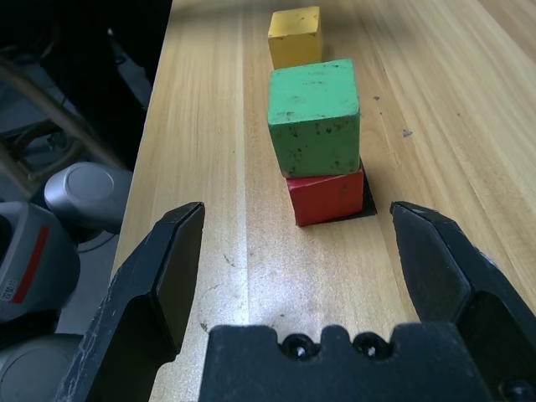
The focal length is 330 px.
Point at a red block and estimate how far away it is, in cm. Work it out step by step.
Pixel: (327, 197)
Opposite edges: (292, 203), (363, 189)
Span in the image = sqrt((363 - 292)**2 + (203 - 189)**2) = 72 px
Real span ~ 4.0 cm
Distance = focal length * real span / span in the image = 330 * 4.0 / 72 = 18.3 cm
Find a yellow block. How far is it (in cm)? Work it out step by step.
Pixel: (295, 35)
Opposite edges: (268, 41), (321, 34)
Span in the image = sqrt((321 - 268)**2 + (41 - 34)**2) = 53 px
Real span ~ 4.2 cm
Distance = focal length * real span / span in the image = 330 * 4.2 / 53 = 26.2 cm
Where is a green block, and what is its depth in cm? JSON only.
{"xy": [314, 117], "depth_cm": 14.1}
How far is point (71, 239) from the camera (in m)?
0.41
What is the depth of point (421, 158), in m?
0.21
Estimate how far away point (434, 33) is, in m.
0.28
